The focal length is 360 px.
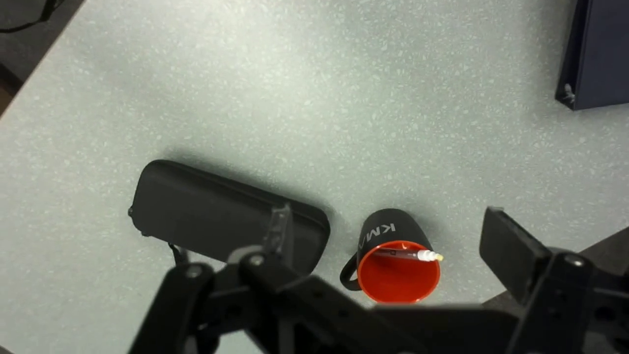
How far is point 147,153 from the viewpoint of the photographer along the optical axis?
44.9cm

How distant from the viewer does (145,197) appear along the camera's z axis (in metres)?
0.415

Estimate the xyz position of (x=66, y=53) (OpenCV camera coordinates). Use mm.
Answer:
(-280, -140, 403)

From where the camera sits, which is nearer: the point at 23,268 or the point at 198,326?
the point at 198,326

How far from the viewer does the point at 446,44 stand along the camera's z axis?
14.71 inches

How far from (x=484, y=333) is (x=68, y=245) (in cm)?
59.0

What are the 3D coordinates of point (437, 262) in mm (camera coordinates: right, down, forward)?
(129, 90, 384)

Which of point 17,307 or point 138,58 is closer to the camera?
point 138,58

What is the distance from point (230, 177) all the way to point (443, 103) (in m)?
0.268

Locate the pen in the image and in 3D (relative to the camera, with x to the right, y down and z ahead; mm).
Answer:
(405,254), at (98, 84, 398)

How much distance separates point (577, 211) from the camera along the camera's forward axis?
1.451 feet

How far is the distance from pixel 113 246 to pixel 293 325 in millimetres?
509

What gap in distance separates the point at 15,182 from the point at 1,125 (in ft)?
0.260

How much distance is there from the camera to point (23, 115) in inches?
17.22

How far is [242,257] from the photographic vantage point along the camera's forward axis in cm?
11.7

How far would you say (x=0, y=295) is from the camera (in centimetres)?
57.0

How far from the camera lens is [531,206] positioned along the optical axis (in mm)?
443

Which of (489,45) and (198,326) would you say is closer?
(198,326)
